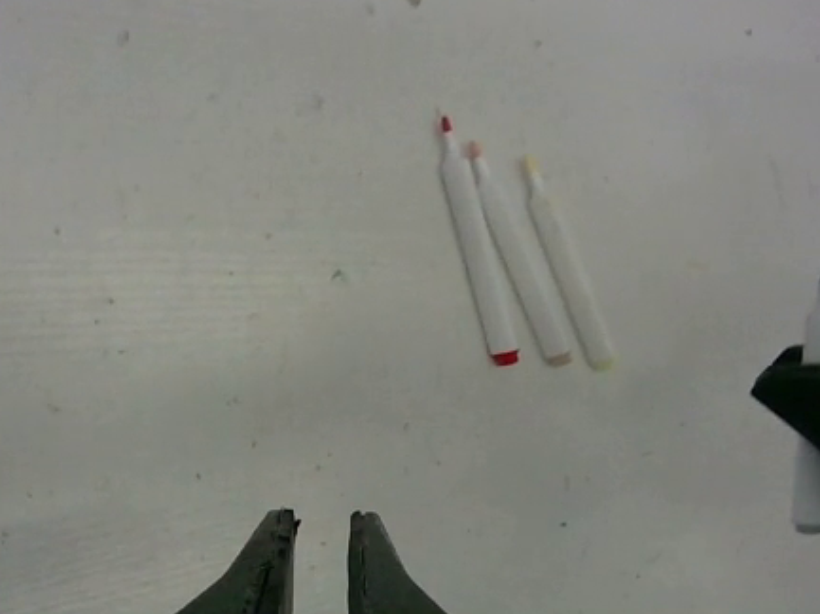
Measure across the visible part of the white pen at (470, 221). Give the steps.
Real span ≈ 11.2 cm
Edge pixels: (443, 116), (509, 365)
Apparent span = √((509 − 443)² + (365 − 116)²) = 258 px
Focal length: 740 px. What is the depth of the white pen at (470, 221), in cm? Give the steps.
Distance from the camera = focal length × real span / apparent span = 740 × 11.2 / 258 = 32.1 cm
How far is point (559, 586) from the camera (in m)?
0.366
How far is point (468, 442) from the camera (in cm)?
33.3
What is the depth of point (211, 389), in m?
0.271
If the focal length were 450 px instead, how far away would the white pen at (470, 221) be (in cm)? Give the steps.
Distance from the camera = focal length × real span / apparent span = 450 × 11.2 / 258 = 19.5 cm
